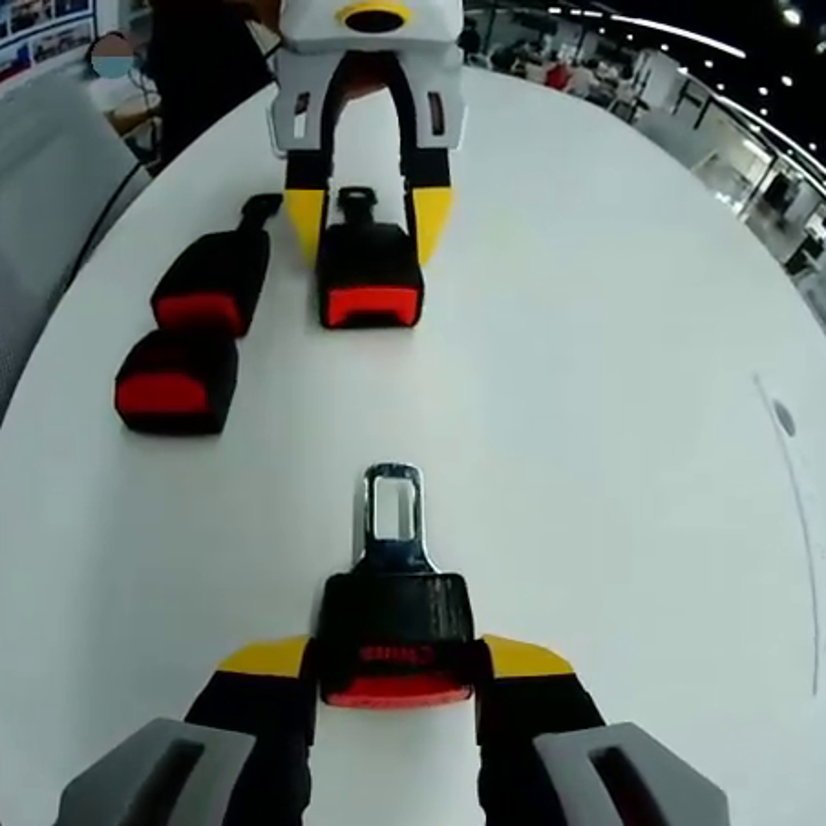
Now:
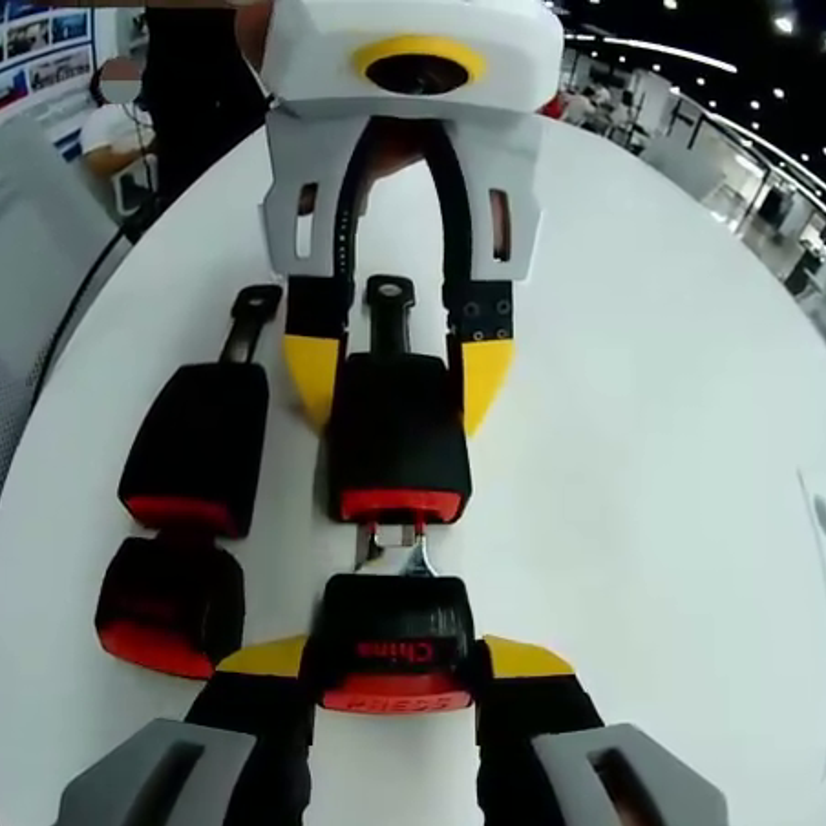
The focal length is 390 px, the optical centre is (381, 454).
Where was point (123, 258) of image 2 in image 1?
[146, 185]
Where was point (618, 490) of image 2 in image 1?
[556, 334]
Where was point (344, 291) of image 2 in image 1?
[327, 164]
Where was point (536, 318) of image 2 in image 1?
[491, 220]
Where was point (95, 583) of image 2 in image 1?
[113, 392]
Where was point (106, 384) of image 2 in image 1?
[135, 265]
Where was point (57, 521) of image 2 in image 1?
[85, 357]
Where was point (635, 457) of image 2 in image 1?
[573, 316]
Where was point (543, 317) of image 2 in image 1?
[498, 220]
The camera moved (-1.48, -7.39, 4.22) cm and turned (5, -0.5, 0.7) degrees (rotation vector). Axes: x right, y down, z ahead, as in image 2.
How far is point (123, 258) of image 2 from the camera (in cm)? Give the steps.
In image 1: (146, 185)
Lens distortion: too large to triangulate
Estimated depth ≈ 26.1 cm
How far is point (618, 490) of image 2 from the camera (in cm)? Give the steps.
In image 1: (556, 334)
Lens distortion: too large to triangulate
Estimated depth ≈ 17.3 cm
